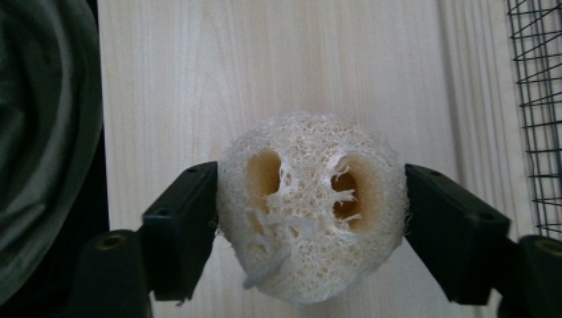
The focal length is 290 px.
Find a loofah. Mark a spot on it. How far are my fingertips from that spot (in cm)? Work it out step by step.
Where the fingertips would meet: at (303, 175), depth ≈ 11.2 cm
Loofah: at (313, 199), depth ≈ 8.2 cm
Ahead = object depth - fingertip depth = 8.2 - 11.2 = -3.0 cm
Right of the fingertips ≈ 0.0 cm
Down from the fingertips ≈ 0.5 cm
Distance = sqrt(ahead^2 + right^2 + down^2) = sqrt((-3.0)^2 + 0.0^2 + 0.5^2) = 3.0 cm
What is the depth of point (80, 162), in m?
0.26
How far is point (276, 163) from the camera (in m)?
0.09
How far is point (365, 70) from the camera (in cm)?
17.0
